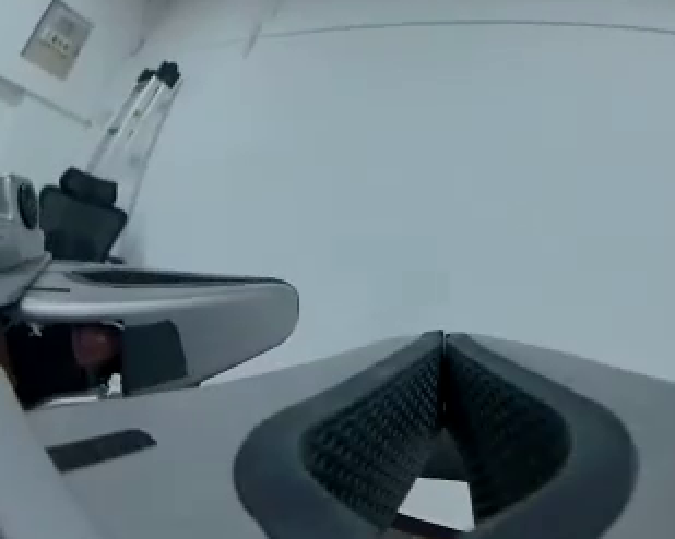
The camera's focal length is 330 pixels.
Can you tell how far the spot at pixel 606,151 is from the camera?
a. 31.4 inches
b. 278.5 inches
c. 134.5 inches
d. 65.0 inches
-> a.
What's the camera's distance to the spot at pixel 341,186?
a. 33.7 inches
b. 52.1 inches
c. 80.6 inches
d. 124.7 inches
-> b.
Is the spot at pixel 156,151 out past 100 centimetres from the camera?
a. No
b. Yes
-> b.
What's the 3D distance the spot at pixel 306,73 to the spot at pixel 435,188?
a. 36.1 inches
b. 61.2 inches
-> a.
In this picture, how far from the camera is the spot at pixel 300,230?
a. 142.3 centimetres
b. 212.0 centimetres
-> a.
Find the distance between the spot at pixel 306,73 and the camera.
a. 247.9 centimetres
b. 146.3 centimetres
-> b.
